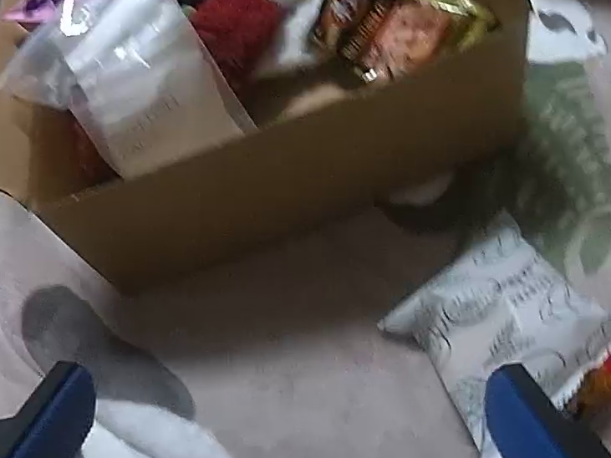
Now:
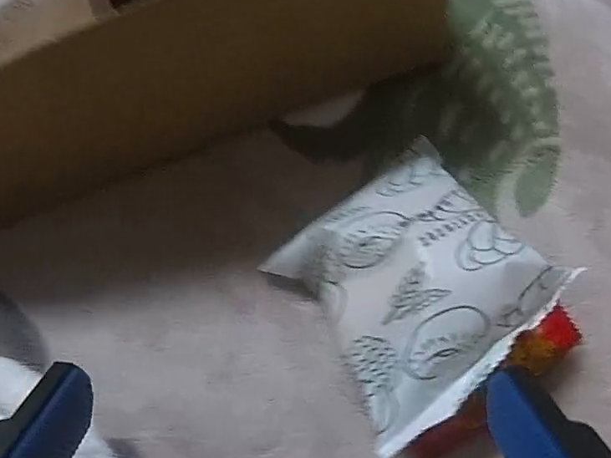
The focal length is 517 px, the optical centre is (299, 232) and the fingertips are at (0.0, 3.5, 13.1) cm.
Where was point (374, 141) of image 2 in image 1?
[462, 215]
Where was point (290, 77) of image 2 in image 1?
[393, 165]
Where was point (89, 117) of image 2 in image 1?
[235, 205]
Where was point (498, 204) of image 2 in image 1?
[567, 265]
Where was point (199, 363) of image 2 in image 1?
[324, 406]
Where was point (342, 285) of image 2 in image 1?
[448, 338]
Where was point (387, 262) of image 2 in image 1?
[485, 319]
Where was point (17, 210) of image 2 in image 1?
[153, 278]
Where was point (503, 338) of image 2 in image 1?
[575, 375]
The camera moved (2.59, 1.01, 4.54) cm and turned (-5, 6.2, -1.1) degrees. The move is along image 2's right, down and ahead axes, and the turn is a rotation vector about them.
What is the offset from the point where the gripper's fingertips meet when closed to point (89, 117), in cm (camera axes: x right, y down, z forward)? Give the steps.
In image 1: (235, 205)
Lens distortion: too large to triangulate
Depth ≈ 17.6 cm
Right of the camera ≈ -7.7 cm
Down from the camera ≈ -4.2 cm
From the fingertips = (right, down, depth) − fingertips = (-7.7, -4.2, 17.6) − (0.0, 3.5, 13.1) = (-7.7, -7.7, 4.5) cm
Is that point where the fingertips would close? no
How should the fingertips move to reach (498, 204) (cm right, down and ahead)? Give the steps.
In image 1: (567, 265)
Lens distortion: too large to triangulate
Depth ≈ 21.4 cm
Right of the camera ≈ 8.7 cm
Down from the camera ≈ -1.2 cm
From the fingertips = (right, down, depth) − fingertips = (8.7, -1.2, 21.4) − (0.0, 3.5, 13.1) = (8.7, -4.7, 8.3) cm
Is that point where the fingertips would close? no
